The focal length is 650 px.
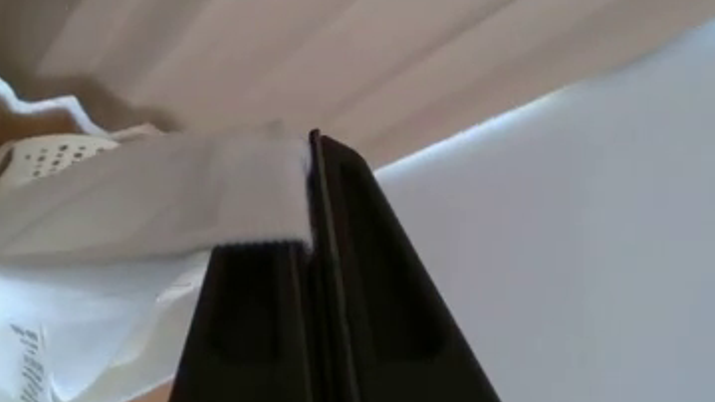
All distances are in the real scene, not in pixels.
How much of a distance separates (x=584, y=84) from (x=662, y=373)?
48.2 centimetres

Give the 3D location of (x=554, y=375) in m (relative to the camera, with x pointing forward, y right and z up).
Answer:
(1.050, 0.290, -0.263)

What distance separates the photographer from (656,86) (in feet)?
3.493

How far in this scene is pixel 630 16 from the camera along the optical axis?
1.000 meters

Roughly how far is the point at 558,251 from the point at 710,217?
22.3 cm

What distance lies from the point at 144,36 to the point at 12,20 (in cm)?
23.6

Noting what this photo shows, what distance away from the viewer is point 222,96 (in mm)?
1256

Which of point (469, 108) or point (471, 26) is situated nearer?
point (471, 26)

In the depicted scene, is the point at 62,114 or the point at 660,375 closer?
the point at 660,375

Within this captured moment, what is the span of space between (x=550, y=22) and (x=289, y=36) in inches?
15.70

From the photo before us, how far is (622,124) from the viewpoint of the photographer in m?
1.090

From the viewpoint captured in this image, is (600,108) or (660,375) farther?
(600,108)

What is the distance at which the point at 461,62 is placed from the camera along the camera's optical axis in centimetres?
111.8

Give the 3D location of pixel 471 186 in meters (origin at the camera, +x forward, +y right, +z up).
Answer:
(1.296, 0.208, 0.030)

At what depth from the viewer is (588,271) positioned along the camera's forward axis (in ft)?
3.468

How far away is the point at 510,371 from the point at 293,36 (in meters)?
0.651

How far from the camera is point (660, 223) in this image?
3.278 feet

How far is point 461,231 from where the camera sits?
1.277 meters

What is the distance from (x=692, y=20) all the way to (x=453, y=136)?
478 mm

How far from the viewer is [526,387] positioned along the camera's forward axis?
42.39 inches

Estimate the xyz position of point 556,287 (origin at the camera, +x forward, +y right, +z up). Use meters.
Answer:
(1.088, 0.304, -0.135)
